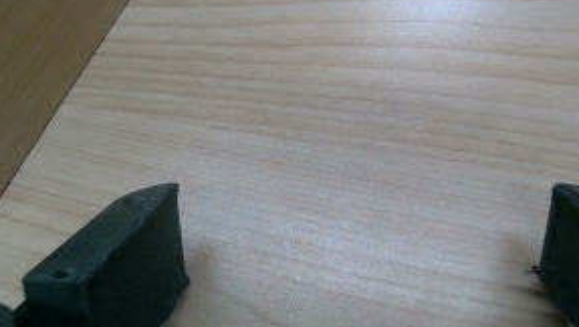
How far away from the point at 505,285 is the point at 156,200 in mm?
81

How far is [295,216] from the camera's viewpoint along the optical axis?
0.374 ft

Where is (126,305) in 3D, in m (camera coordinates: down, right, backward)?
(0.023, -0.026, -0.071)

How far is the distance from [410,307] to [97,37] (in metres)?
0.126

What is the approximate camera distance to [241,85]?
0.449ft

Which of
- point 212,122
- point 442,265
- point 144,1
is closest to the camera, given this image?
point 442,265

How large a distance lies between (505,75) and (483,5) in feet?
0.102

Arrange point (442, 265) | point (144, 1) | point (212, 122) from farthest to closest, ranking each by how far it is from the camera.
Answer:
1. point (144, 1)
2. point (212, 122)
3. point (442, 265)

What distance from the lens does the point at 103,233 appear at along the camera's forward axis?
0.239 feet

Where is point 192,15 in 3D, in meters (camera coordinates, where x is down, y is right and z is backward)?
(-0.050, -0.032, -0.154)

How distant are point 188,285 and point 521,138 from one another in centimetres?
9.8

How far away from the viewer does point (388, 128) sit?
125 mm

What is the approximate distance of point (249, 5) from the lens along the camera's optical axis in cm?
15.4

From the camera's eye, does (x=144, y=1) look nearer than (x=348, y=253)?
No

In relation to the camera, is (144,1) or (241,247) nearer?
(241,247)

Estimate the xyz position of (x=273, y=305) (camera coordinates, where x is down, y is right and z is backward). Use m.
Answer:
(0.034, -0.004, -0.103)

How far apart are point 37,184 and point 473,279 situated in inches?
4.61

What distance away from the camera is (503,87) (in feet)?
0.424

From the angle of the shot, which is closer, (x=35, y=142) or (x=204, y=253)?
(x=204, y=253)

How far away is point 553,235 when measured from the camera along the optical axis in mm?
82

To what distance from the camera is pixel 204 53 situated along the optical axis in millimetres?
144

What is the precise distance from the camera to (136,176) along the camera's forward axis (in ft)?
0.405

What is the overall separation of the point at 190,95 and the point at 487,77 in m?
0.091
